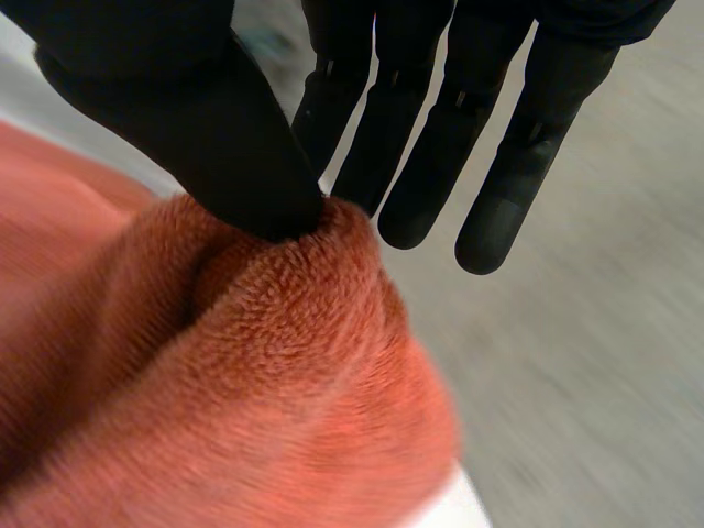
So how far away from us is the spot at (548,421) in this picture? 57 centimeters.
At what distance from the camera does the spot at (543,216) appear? 63 centimeters.
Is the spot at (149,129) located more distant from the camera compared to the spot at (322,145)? Nope.
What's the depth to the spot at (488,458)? 59 centimeters.
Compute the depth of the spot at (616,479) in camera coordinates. 52 centimeters.
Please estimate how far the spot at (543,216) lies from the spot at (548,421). 29 centimeters.
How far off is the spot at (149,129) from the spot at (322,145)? 8 centimeters.
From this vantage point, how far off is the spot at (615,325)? 56 centimeters.
